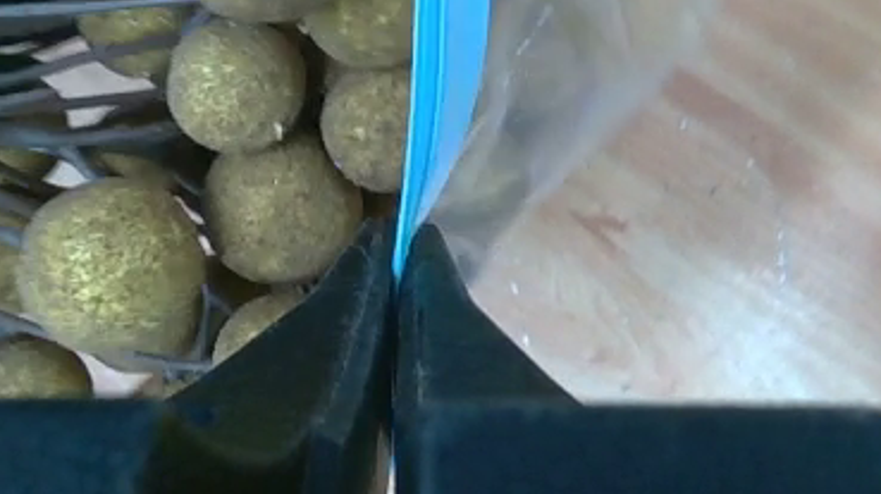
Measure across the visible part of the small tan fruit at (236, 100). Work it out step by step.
Actual span ≈ 2.1 cm
Opposite edges: (236, 22), (236, 149)
Span in the image = 149 - 22 = 127 px
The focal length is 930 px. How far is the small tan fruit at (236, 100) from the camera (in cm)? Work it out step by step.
Distance = focal length * actual span / span in the image = 930 * 2.1 / 127 = 15.4 cm
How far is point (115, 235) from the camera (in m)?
0.14
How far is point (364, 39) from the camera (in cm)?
14.7
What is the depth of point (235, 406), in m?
0.08
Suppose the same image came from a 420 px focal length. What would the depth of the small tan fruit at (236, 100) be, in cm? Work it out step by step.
Distance = focal length * actual span / span in the image = 420 * 2.1 / 127 = 6.9 cm
